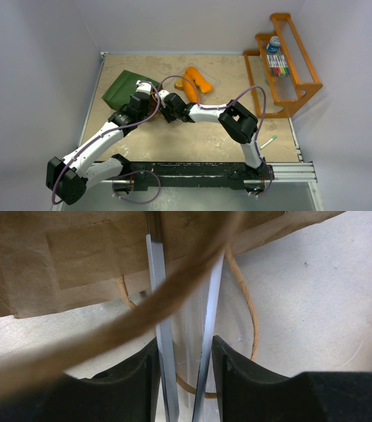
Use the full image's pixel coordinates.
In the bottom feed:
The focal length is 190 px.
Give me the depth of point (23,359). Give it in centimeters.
15.8 cm
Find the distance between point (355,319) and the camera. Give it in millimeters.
147 mm
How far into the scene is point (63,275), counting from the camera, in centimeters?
12.0 cm
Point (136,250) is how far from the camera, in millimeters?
125 mm
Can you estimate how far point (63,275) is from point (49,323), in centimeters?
6.1 cm
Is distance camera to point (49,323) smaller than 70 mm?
no
